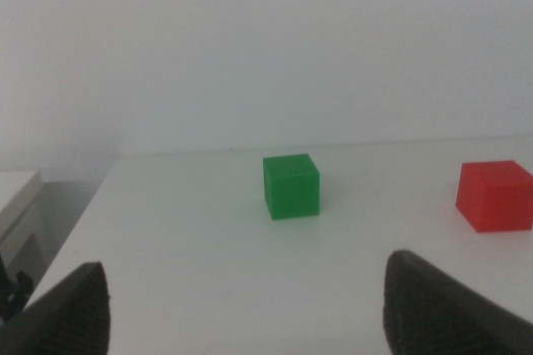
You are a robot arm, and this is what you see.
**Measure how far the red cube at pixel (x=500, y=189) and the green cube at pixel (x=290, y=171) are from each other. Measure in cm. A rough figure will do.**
19

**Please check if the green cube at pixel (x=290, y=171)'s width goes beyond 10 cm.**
No.

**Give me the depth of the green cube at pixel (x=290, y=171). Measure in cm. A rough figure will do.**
47

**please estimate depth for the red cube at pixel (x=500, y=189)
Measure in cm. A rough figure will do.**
41

